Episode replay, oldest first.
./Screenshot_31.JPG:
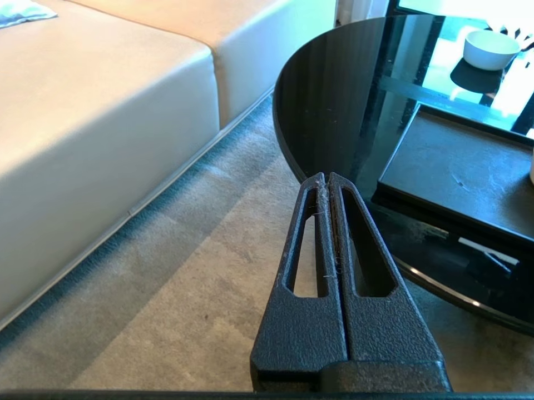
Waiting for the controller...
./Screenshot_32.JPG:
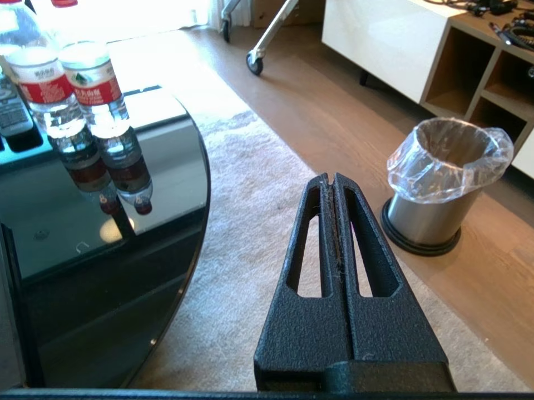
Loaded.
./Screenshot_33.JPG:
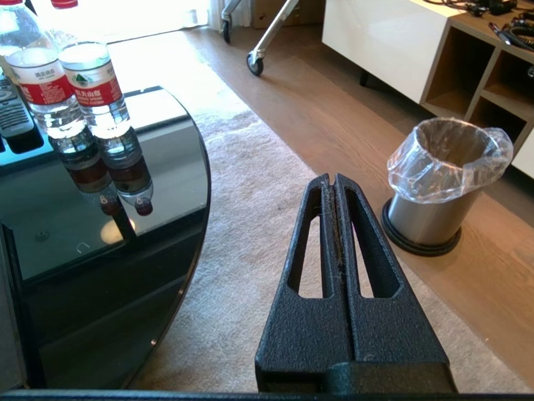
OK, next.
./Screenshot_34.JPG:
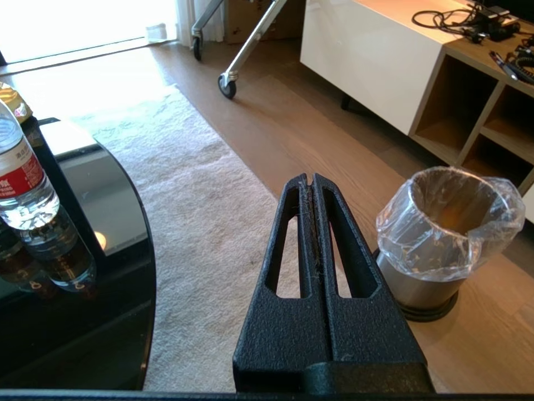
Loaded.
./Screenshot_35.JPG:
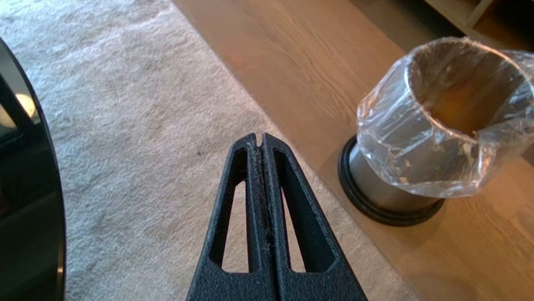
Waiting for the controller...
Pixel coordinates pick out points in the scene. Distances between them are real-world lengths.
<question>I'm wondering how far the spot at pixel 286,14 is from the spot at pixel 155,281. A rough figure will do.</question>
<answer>Around 77 cm.</answer>
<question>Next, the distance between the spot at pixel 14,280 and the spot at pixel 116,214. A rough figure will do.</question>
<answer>Around 52 cm.</answer>
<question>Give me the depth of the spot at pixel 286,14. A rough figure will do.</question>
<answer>Around 113 cm.</answer>
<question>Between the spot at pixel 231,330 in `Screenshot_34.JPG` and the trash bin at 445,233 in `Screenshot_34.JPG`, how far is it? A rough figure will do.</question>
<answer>Around 50 cm.</answer>
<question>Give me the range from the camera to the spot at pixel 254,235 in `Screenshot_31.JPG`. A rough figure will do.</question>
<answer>Around 103 cm.</answer>
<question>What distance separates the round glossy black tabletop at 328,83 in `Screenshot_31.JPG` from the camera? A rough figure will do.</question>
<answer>Around 74 cm.</answer>
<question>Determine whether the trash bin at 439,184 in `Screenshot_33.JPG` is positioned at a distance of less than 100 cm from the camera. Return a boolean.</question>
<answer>True</answer>
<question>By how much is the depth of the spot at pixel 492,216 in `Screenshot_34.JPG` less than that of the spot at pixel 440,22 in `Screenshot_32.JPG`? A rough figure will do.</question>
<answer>37 cm.</answer>
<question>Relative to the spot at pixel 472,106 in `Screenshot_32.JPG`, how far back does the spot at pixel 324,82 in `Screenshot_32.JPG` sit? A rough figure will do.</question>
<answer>Around 52 cm.</answer>
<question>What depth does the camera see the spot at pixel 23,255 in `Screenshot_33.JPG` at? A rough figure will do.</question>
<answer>Around 41 cm.</answer>
